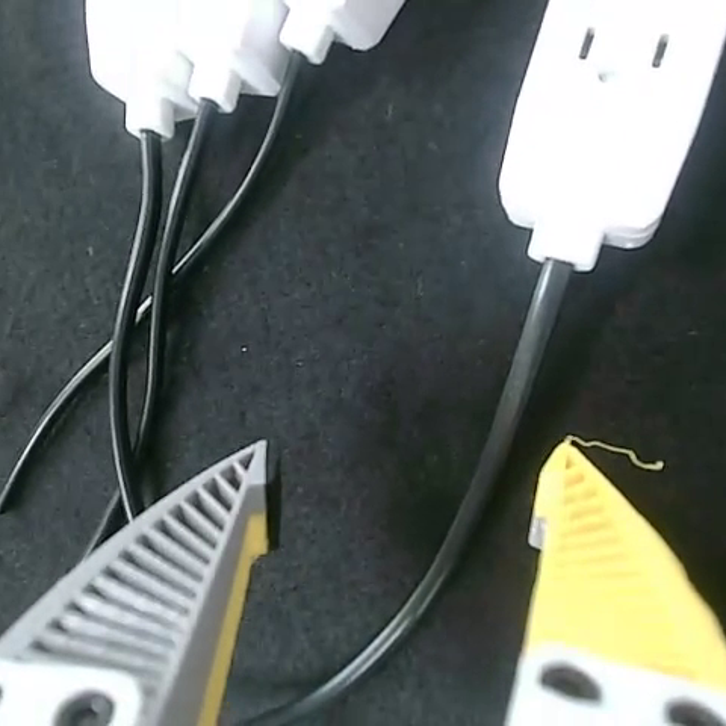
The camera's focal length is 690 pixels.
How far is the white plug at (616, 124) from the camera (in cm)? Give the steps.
True size: about 3.0 cm
Opposite edges: (521, 94), (688, 147)
Apparent size = sqrt((688 - 521)^2 + (147 - 94)^2) = 175 px
Distance from the camera = focal length * true size / apparent size = 690 * 3.0 / 175 = 11.8 cm
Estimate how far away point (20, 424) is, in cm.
18.2
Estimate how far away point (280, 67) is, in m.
0.158
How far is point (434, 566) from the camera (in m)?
0.139
